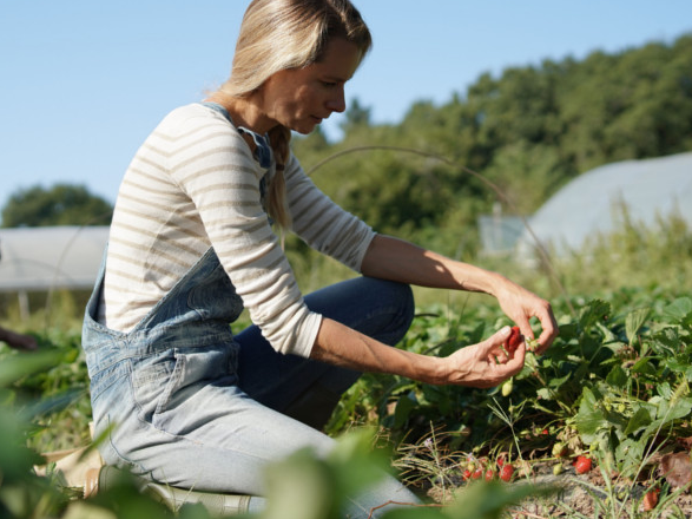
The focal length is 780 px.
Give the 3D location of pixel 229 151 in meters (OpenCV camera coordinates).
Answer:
(-0.21, -0.19, 1.37)

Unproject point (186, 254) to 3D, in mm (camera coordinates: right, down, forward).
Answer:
(-304, -10, 1469)

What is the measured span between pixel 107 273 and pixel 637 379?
1.11 meters

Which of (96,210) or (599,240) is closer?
(599,240)

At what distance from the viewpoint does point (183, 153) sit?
1.39m

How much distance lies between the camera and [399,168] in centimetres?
1872

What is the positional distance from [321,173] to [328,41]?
16.3 meters

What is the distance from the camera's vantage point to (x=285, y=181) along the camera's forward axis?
1.84 m

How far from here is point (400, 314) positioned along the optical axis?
1.88m

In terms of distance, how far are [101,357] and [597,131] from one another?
106ft

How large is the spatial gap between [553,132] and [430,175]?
607 inches

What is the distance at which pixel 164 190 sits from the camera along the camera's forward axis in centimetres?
143

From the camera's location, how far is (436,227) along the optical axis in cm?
1922

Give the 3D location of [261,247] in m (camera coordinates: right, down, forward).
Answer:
(-0.15, -0.02, 1.37)

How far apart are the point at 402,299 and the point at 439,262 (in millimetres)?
124

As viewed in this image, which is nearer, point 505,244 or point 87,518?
point 87,518

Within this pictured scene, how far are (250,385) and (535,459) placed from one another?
2.15 feet

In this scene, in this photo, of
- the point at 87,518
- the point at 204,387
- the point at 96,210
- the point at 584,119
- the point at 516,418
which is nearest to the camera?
the point at 87,518

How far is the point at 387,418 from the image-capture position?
6.55 ft

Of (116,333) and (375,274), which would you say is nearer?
(116,333)

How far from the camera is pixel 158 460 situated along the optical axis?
53.9 inches

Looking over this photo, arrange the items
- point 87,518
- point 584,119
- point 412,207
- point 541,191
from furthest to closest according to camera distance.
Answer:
1. point 584,119
2. point 541,191
3. point 412,207
4. point 87,518

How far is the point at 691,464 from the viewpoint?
144 centimetres
